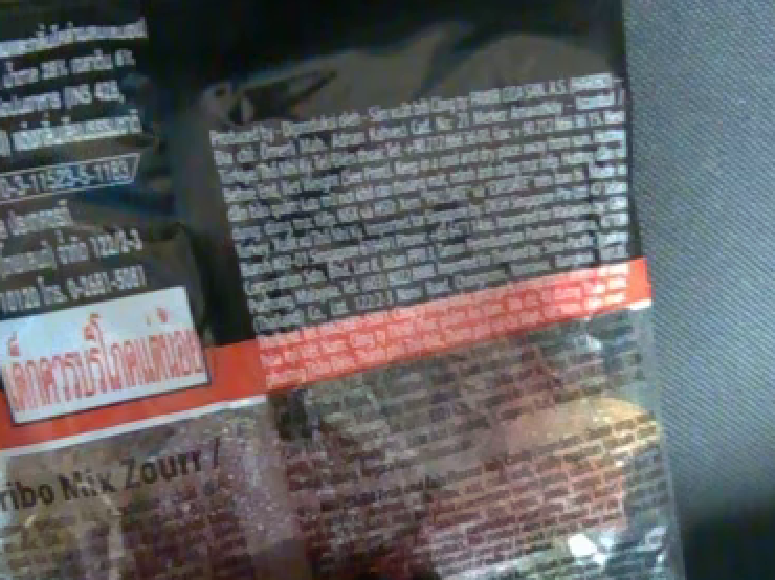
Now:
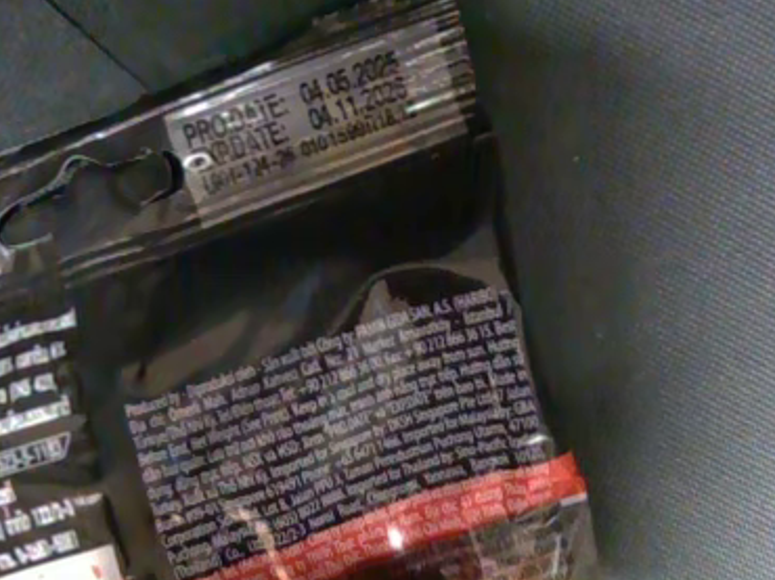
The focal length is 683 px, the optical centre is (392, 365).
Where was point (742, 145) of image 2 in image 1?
out of view
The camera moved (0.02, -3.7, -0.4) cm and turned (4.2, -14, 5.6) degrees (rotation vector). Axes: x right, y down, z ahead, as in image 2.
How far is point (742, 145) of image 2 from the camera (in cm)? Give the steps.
In image 1: out of view, so can't triangulate
Depth ≈ 10.2 cm
